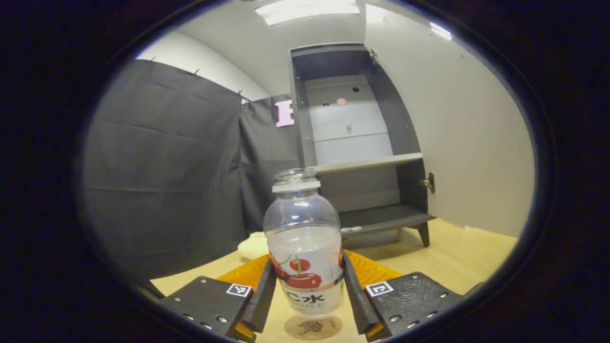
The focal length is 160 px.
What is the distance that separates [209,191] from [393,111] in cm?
117.2

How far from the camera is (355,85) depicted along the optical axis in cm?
69.3

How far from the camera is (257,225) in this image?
3.407ft

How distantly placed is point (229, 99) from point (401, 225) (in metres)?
1.625

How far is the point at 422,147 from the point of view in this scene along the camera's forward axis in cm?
33.9

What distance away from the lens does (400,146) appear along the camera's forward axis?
518 mm

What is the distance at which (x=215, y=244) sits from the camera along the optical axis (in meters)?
0.798

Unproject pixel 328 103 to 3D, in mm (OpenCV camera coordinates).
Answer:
(123, -422, 718)

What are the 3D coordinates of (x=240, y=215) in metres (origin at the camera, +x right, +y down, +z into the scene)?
(-0.474, 0.347, 1.017)

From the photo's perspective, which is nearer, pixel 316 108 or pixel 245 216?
pixel 316 108

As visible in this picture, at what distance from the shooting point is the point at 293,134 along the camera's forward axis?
1129mm

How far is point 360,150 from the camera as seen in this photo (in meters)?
0.665

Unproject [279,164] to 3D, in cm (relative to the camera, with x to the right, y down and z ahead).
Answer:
(-18.1, -7.8, 108.1)

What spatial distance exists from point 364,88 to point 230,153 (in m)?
1.061

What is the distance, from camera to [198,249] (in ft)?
2.219

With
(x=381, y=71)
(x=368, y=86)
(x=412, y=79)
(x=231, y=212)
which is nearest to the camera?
(x=412, y=79)

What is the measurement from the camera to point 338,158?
687mm

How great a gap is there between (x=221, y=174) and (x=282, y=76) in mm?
2459

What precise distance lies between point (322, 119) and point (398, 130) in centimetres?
37.3

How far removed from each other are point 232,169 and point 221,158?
13.1 centimetres

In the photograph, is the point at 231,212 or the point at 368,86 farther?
the point at 231,212

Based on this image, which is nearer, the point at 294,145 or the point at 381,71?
the point at 381,71

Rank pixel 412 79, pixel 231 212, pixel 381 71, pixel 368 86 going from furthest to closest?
1. pixel 231 212
2. pixel 368 86
3. pixel 381 71
4. pixel 412 79
